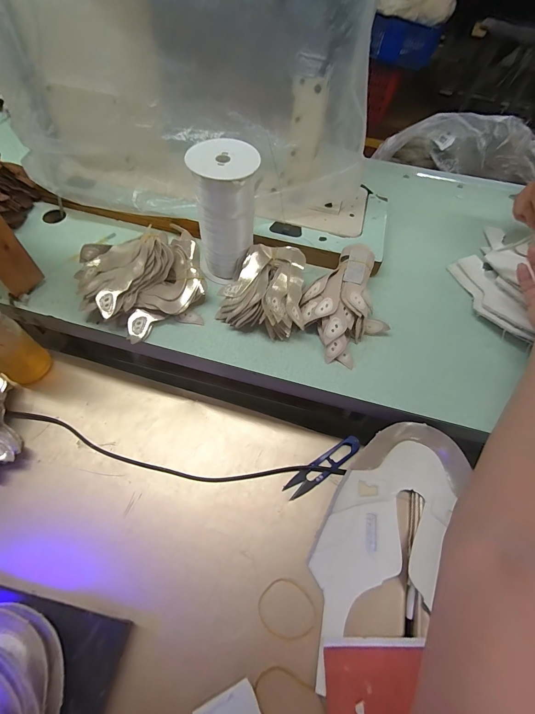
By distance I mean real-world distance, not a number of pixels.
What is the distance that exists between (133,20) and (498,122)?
76.8cm

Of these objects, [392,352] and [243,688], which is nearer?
[243,688]

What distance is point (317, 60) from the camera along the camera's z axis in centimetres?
39.9

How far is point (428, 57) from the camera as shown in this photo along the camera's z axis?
1.808 metres

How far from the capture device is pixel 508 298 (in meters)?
0.438

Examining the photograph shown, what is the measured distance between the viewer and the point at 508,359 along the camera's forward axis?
39.5 cm

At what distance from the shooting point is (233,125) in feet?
1.382

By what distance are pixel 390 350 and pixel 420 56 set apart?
2253 millimetres

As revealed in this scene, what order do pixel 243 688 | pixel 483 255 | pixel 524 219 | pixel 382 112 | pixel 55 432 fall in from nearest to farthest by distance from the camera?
pixel 243 688 → pixel 55 432 → pixel 524 219 → pixel 483 255 → pixel 382 112

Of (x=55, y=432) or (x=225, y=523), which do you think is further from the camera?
(x=55, y=432)

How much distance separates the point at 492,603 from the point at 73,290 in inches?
19.92

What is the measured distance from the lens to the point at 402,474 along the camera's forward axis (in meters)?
0.359

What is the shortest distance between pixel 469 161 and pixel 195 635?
1.031m

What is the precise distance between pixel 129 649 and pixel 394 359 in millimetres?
405

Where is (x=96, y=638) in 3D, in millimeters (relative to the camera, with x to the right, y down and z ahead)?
(-143, 235, 269)

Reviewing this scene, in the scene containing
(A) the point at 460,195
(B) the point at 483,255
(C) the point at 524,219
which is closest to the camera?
(C) the point at 524,219

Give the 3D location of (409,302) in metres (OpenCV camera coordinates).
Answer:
(0.203, -0.078, 0.460)

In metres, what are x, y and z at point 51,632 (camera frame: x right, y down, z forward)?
(-0.173, 0.219, 0.257)

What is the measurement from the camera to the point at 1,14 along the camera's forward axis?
37.1 cm

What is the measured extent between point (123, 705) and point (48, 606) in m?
0.103

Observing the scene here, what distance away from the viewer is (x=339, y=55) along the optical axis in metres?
0.393

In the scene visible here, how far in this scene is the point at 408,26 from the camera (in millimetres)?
1647

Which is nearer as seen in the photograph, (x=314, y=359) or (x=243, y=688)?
(x=243, y=688)
